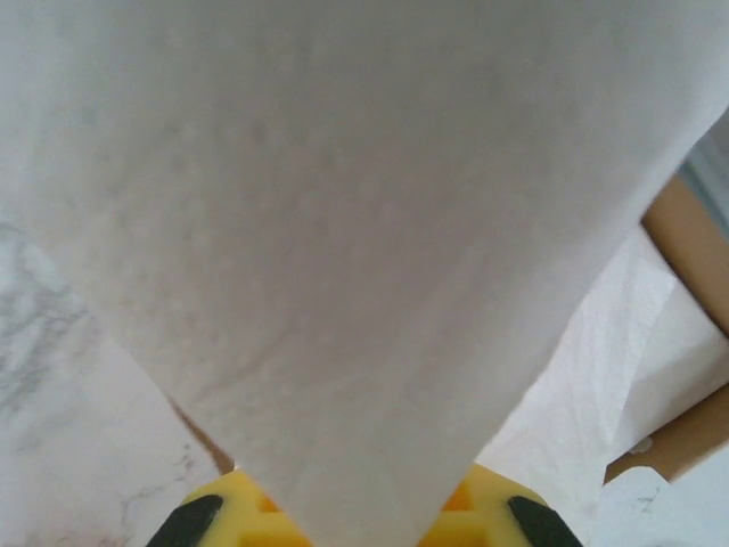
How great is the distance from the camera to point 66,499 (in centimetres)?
26.5

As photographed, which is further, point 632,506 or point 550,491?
point 632,506

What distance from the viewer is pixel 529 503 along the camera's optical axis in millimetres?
63

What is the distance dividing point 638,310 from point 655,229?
0.116 ft

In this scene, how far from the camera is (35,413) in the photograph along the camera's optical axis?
26.2 centimetres

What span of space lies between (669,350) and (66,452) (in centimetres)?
32.5

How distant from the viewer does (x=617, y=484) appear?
8.98 inches

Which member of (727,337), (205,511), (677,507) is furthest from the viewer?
(677,507)

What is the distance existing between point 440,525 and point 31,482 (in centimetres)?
30.9

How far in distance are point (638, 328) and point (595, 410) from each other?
0.134ft

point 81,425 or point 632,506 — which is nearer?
point 632,506

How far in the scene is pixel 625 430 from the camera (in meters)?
0.198

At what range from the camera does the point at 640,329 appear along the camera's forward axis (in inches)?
7.65

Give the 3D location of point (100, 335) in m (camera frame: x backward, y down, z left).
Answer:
(-0.254, 0.033, 0.150)

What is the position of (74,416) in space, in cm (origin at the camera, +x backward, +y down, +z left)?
(-26.0, 8.1, 16.9)

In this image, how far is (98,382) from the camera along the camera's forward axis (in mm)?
256

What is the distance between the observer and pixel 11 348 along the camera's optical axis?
261 mm

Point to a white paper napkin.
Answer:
(365, 228)
